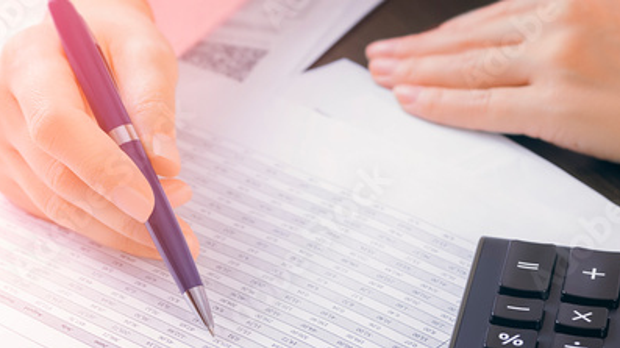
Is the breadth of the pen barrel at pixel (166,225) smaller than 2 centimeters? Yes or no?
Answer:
yes
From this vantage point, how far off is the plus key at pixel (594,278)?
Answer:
approx. 39.6 centimeters
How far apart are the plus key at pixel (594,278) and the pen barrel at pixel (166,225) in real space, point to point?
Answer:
approx. 13.4 centimeters
